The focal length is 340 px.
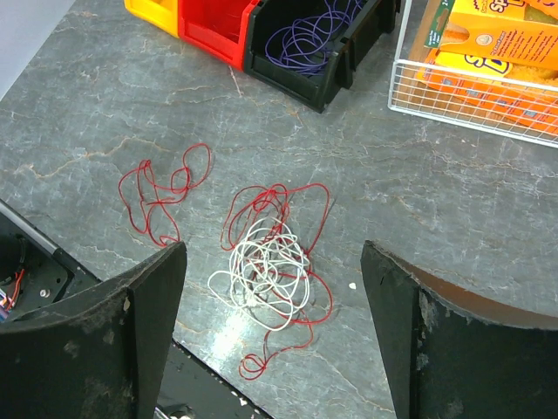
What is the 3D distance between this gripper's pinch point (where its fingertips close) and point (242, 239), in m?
0.242

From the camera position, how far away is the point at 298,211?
38.2cm

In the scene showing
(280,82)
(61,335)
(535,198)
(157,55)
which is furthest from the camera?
(157,55)

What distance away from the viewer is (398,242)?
347 mm

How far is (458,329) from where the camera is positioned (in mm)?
72

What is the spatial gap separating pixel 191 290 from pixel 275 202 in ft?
0.452

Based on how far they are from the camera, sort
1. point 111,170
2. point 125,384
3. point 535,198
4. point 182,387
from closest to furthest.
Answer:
point 125,384
point 535,198
point 182,387
point 111,170

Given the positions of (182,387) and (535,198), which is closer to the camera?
(535,198)

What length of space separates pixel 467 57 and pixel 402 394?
333mm

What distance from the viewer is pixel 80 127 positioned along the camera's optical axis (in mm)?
500

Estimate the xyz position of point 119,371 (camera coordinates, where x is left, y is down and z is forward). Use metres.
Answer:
(0.040, 0.041, 0.086)

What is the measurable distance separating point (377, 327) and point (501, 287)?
25.1cm

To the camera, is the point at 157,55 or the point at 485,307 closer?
the point at 485,307

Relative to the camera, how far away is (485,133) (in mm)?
356

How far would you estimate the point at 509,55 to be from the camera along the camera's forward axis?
0.305 m

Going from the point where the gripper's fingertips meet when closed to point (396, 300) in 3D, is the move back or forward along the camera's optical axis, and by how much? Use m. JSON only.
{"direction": "back", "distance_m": 0.041}

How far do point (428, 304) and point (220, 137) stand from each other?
0.383 meters

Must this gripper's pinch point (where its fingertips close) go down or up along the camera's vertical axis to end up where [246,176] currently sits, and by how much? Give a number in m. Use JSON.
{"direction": "up", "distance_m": 0.058}

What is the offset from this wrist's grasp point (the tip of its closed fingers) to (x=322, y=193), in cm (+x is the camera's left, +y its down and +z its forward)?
(-5.2, -3.7, 23.1)

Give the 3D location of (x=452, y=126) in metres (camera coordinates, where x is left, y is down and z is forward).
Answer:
(-0.189, -0.091, 0.367)

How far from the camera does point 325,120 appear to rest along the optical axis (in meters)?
0.405

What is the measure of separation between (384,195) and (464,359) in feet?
1.005

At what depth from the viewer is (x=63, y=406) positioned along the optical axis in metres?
0.067

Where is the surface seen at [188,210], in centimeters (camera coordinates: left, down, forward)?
(10.8, 0.1, 41.6)

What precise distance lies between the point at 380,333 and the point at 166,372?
0.315 m

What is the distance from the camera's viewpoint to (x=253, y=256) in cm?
37.9
